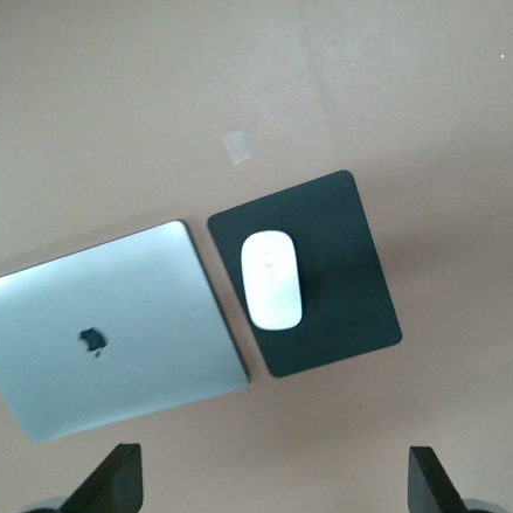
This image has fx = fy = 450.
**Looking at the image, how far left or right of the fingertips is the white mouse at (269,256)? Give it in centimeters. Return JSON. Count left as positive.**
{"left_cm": 3}

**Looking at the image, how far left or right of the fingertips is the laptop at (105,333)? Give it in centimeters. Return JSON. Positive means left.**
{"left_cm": 22}

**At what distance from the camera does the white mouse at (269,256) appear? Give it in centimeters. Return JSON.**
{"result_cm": 48}

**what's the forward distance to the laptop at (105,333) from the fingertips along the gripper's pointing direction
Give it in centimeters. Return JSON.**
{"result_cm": 36}

